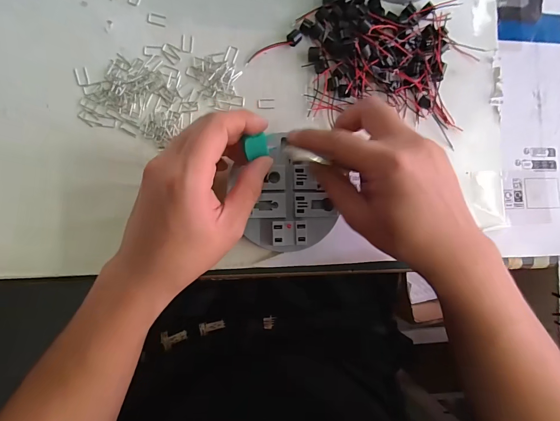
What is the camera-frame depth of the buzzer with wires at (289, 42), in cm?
29.0
